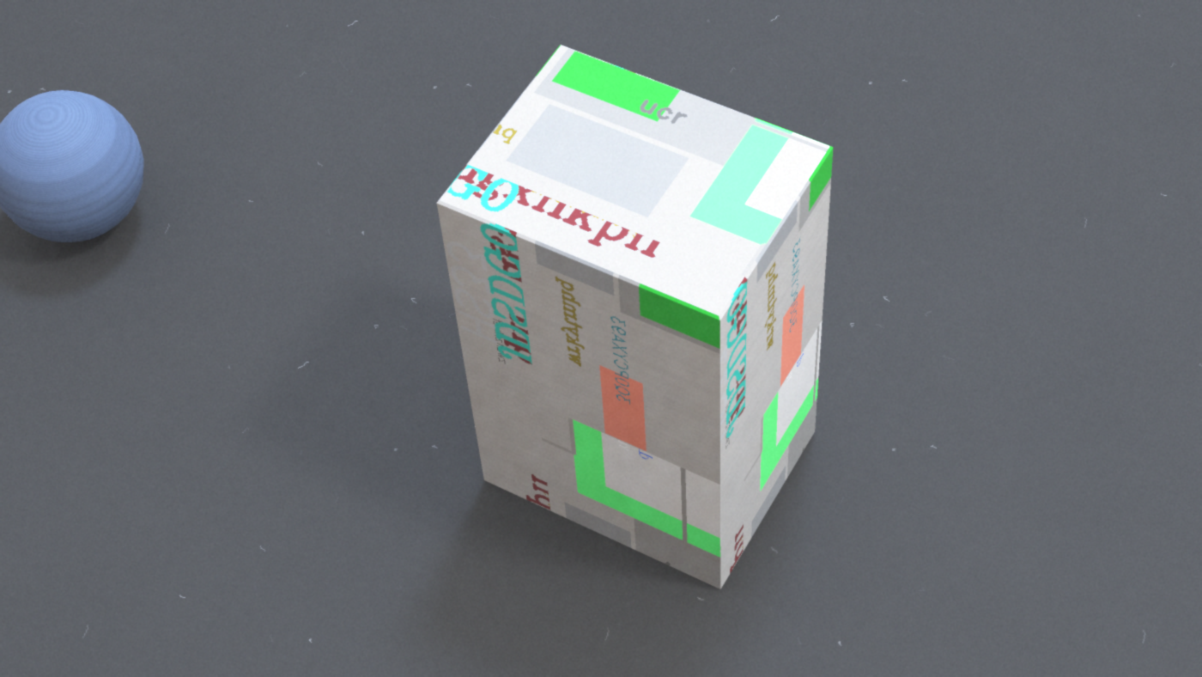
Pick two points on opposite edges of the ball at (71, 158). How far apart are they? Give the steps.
Actual size ≈ 5.5 cm
Edges: (71, 91), (71, 241)
Size in the image = 241 - 91 = 150 px
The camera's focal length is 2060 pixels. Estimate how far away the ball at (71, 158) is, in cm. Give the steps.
Distance = focal length * actual size / size in the image = 2060 * 5.5 / 150 = 75.5 cm
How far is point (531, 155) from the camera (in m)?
0.60
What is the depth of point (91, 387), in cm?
74.7
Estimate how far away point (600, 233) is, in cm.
58.5
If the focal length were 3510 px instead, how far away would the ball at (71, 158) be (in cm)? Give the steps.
Distance = focal length * actual size / size in the image = 3510 * 5.5 / 150 = 128.7 cm
